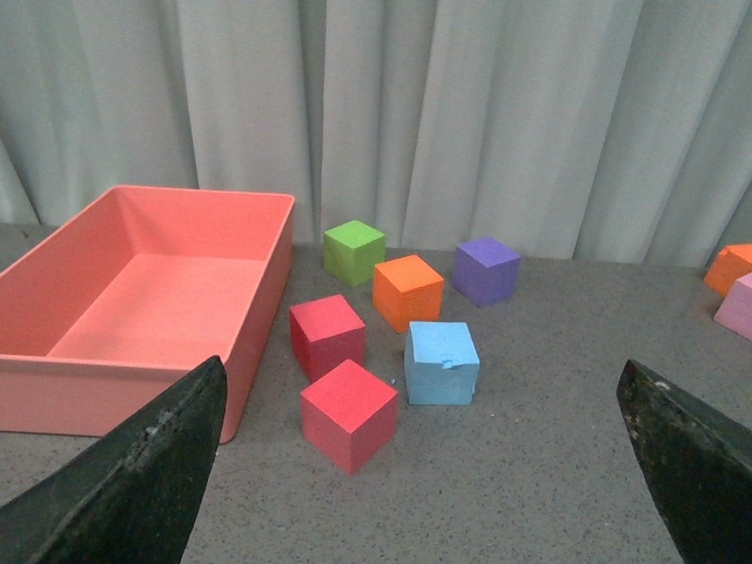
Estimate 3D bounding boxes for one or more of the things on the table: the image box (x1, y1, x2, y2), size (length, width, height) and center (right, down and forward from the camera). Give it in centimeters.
- pink cube: [301, 360, 398, 475]; [6.0, 5.8, 6.1]; [-2.3, 11.9, 39.8] cm
- light blue cube: [404, 321, 479, 405]; [6.5, 5.2, 6.0]; [6.0, 8.5, 46.3] cm

